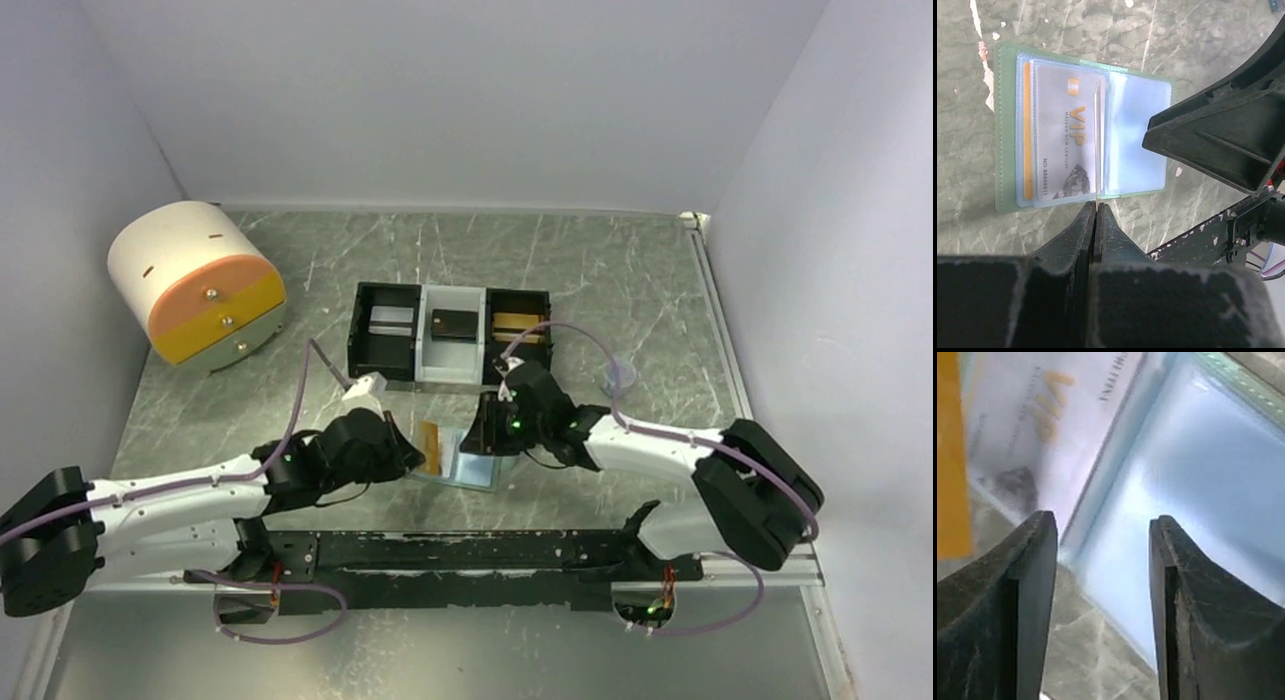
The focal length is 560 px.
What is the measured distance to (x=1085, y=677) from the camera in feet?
0.78

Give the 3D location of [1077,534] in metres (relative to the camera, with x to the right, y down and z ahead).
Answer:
(-0.012, 0.003, 0.195)

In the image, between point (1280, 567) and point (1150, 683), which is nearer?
point (1280, 567)

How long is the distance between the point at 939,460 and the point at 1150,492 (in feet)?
0.21

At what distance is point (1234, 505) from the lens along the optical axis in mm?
154

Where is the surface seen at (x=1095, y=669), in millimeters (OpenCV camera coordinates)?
(-6, 56, 231)

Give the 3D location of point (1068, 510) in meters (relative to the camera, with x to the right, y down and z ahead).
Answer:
(-0.014, -0.006, 0.193)

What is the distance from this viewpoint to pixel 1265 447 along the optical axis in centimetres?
14.6

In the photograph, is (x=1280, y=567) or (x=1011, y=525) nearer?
(x=1280, y=567)

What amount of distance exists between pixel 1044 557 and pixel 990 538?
124 millimetres

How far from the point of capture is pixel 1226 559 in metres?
0.16

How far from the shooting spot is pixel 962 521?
184 millimetres

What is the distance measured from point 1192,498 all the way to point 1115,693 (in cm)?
10.2

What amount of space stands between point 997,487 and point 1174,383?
0.288ft

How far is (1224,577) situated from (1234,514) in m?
0.06

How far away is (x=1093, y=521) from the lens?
0.19 m

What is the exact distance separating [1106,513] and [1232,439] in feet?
0.17

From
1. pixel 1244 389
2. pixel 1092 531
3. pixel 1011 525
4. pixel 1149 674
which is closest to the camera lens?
pixel 1244 389

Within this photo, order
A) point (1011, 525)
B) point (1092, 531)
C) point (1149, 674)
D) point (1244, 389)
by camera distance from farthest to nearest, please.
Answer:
point (1011, 525)
point (1149, 674)
point (1092, 531)
point (1244, 389)

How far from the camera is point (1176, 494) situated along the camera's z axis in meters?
0.16

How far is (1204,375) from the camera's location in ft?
0.49

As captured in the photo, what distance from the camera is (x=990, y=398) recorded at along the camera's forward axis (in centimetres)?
19.7
